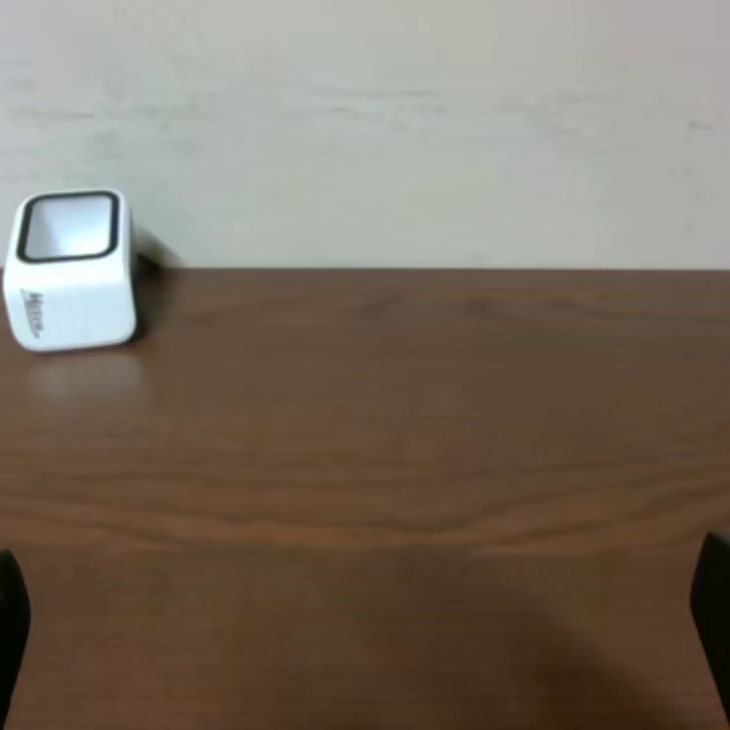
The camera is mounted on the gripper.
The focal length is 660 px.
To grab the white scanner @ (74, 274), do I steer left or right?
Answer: left
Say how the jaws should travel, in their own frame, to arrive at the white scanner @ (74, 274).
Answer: left by 19.0 cm, down by 6.1 cm and forward by 36.2 cm
